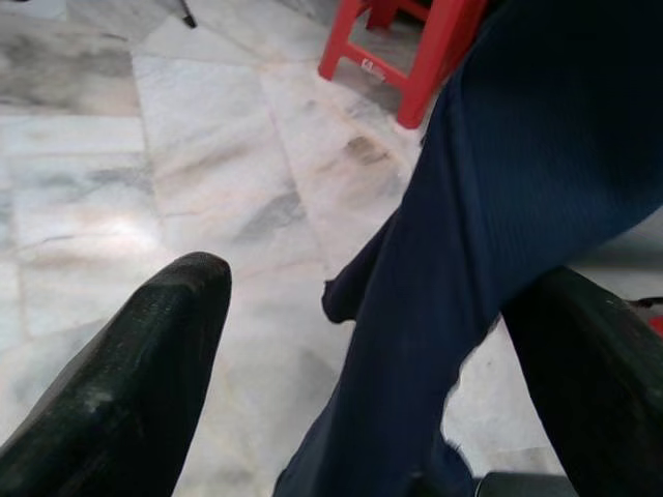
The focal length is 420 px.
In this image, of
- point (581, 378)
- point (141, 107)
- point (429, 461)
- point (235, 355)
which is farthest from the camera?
point (141, 107)

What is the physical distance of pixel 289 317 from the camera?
0.871m

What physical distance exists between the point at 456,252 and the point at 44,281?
36.83 inches

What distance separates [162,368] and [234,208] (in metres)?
0.920

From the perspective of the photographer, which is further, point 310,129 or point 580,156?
point 310,129

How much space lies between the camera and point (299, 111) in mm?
1118

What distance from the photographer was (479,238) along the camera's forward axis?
8.0cm

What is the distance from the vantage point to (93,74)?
1040 millimetres

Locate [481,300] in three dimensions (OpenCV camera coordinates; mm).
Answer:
(28, 10, 80)

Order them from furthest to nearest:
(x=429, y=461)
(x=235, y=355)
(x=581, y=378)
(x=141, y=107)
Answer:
(x=141, y=107) → (x=235, y=355) → (x=429, y=461) → (x=581, y=378)

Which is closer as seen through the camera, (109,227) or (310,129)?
(109,227)

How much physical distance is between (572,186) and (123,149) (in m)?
1.055

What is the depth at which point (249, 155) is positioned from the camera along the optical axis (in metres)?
1.023

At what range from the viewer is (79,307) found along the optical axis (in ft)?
2.606

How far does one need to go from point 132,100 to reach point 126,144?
13.6cm

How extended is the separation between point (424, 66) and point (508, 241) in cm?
110.3

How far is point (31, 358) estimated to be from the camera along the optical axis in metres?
0.738

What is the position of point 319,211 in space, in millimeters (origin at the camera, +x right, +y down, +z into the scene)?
(-43, -87, 1001)

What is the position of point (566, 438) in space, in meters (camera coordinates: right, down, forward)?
(0.040, 0.033, 0.072)

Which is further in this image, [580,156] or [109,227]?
[109,227]

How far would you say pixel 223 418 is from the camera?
0.757 metres

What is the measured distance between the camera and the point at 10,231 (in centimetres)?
83.5
